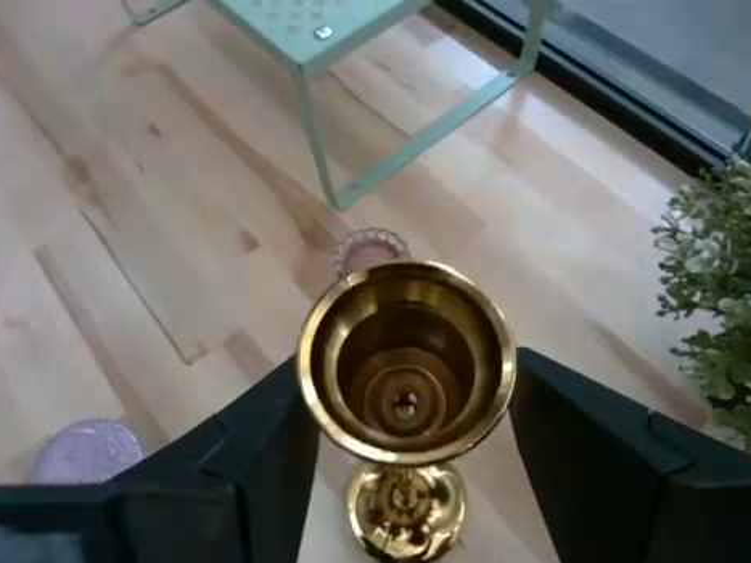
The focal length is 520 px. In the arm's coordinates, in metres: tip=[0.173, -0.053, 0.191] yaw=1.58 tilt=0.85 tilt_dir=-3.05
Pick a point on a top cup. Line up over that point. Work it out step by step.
Top cup: at (404, 369)
Where the gripper would land: (427, 378)
Offset right in the picture ≈ -0.004 m
Offset up in the picture ≈ 0.001 m
Picture right, in the arm's axes = (cos(yaw), sin(yaw)) = (cos(1.58), sin(1.58)) = (-0.009, 1.000)
Picture up, in the arm's axes = (-sin(yaw), cos(yaw)) = (-1.000, -0.009)
Move = offset right × picture right + offset up × picture up = -0.004 × (-0.009, 1.000) + 0.001 × (-1.000, -0.009) = (-0.001, -0.004) m
Goal = tip + move = (0.173, -0.053) + (-0.001, -0.004) = (0.172, -0.057) m
Length of the move = √((-0.001)² + (-0.004)²) = 0.004 m
Lined up already (within 0.02 m)? 0.004 < 0.02, so yes
